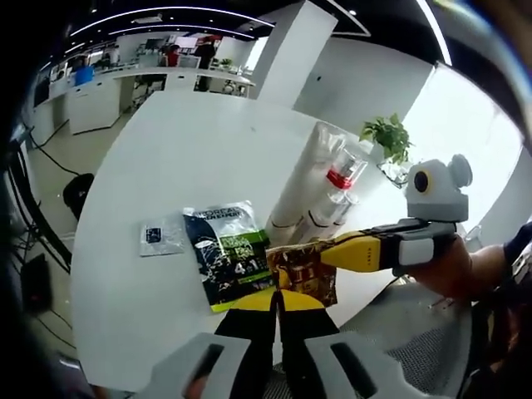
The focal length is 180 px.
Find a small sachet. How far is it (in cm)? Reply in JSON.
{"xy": [160, 237], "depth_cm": 20.3}
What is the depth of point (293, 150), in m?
0.553
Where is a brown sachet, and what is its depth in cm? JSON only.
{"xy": [306, 274], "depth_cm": 13.8}
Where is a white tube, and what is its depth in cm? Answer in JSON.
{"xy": [306, 179], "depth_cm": 19.6}
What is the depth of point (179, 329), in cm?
13.8
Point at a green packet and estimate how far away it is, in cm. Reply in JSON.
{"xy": [229, 253], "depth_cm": 22.6}
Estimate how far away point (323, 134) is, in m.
0.161
